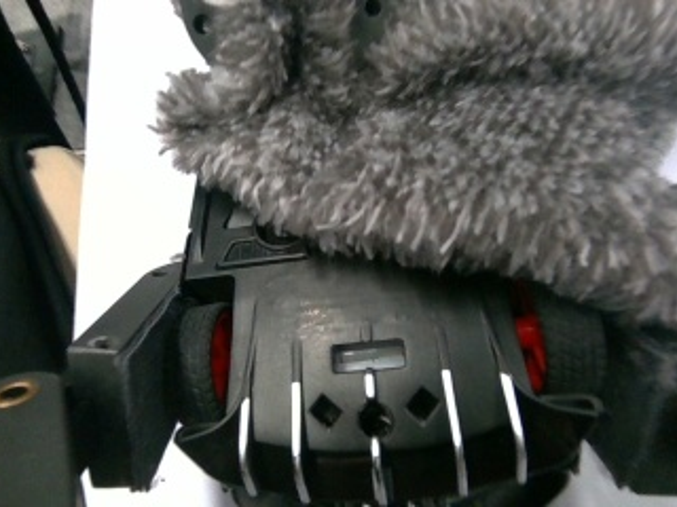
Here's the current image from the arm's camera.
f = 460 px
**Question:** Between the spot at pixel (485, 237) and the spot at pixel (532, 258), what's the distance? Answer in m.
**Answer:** 0.007 m

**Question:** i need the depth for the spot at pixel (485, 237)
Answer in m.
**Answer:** 0.064 m

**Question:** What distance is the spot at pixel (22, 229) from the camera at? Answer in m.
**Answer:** 0.231 m

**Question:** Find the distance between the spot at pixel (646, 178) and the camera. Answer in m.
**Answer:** 0.066 m

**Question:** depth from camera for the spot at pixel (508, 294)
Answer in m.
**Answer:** 0.067 m

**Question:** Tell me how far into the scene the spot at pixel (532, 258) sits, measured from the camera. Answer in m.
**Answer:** 0.065 m

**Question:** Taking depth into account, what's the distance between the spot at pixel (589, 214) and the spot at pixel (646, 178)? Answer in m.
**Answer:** 0.011 m

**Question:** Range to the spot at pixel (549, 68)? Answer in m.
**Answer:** 0.073 m

